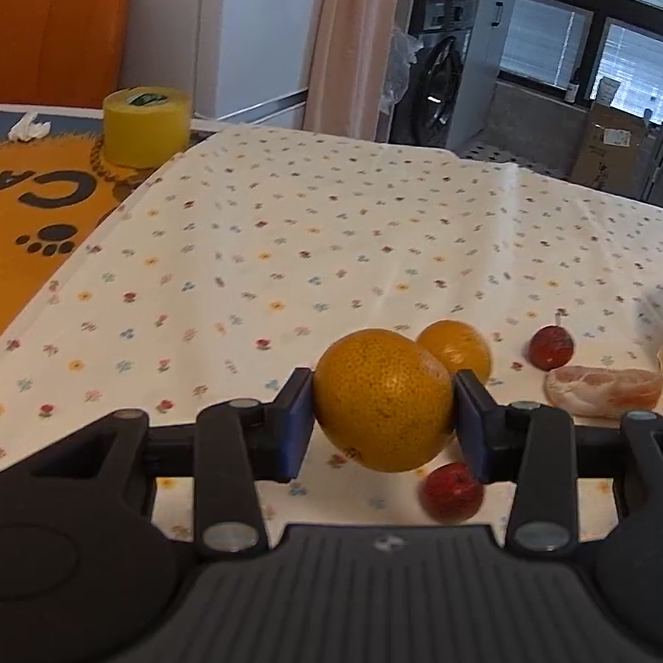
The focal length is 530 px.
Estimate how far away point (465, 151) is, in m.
2.621
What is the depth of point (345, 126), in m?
1.273
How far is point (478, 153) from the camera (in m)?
2.677
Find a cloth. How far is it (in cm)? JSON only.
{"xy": [271, 243], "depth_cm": 34.5}
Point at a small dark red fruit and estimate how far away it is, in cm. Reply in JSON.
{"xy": [449, 491], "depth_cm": 19.2}
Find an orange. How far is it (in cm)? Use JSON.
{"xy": [382, 395], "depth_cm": 12.9}
